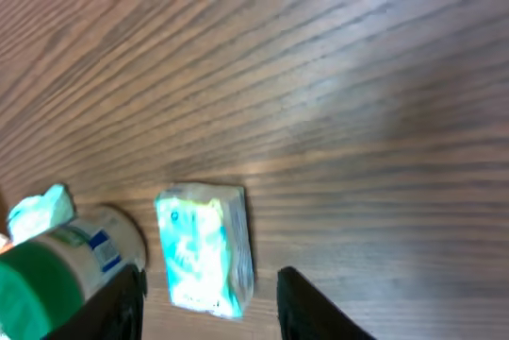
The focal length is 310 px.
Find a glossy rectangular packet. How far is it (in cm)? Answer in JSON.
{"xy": [201, 246], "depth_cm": 16.8}
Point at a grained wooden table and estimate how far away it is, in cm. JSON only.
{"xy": [344, 94], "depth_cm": 14.1}
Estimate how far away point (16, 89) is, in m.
0.25
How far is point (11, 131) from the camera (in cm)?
27.0
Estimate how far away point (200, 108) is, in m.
0.18
